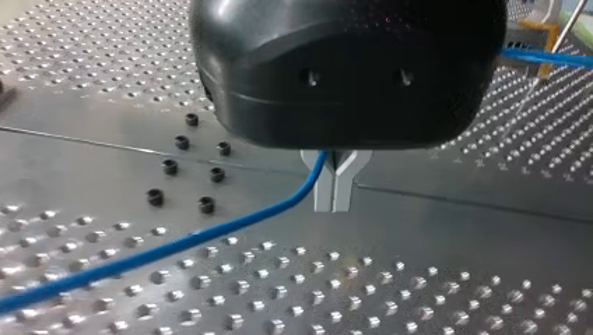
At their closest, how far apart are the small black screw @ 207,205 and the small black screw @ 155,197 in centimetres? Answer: 2.1
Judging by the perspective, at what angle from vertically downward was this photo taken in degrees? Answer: 53
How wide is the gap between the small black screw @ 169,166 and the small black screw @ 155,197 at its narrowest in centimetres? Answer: 2.1
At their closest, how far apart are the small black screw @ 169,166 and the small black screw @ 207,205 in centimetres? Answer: 3.3
